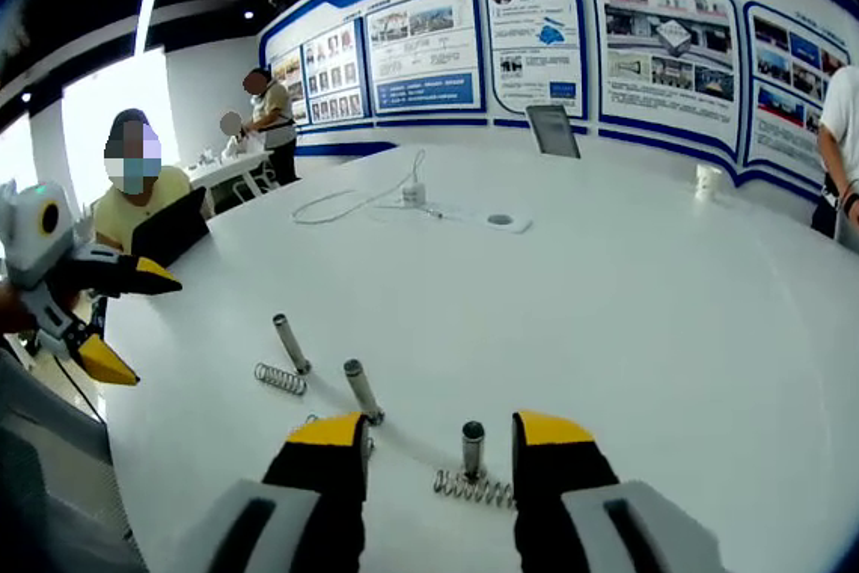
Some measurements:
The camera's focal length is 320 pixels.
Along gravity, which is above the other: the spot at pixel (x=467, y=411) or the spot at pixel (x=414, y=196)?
The spot at pixel (x=414, y=196)
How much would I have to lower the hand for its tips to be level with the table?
3.1 inches
